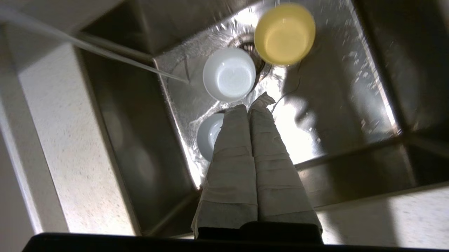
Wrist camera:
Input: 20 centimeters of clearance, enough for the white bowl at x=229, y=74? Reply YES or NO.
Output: YES.
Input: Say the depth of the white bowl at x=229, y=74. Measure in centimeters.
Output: Looks like 53 centimeters.
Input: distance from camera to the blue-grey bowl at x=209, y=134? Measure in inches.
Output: I'd say 22 inches.
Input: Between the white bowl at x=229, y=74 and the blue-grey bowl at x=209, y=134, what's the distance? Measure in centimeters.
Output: 15 centimeters or so.
